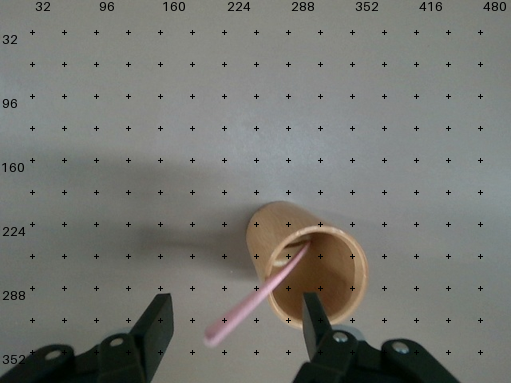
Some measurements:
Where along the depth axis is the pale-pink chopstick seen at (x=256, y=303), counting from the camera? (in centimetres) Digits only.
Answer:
19.3
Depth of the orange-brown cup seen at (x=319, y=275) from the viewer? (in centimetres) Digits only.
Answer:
28.1
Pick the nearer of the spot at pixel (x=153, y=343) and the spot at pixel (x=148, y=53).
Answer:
spot at pixel (x=153, y=343)
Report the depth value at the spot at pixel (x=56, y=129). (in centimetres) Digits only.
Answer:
30.2
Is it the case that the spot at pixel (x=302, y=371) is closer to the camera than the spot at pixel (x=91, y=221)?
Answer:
yes
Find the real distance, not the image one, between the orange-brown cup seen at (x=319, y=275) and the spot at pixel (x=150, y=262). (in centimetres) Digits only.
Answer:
17.9
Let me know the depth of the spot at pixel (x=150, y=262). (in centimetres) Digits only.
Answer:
32.9
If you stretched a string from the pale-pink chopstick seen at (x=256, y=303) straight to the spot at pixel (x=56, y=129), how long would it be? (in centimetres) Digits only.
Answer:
26.1
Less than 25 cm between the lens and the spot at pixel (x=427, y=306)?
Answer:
no
